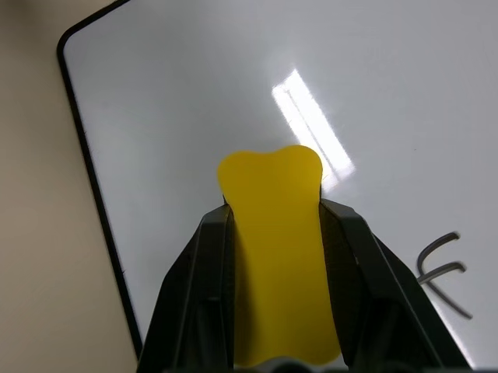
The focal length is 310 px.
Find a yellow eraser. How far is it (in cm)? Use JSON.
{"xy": [270, 187], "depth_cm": 9.5}
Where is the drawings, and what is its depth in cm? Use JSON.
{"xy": [443, 268], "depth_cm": 10.8}
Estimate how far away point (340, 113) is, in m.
0.130
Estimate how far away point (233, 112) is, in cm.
14.1
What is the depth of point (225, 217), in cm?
8.6
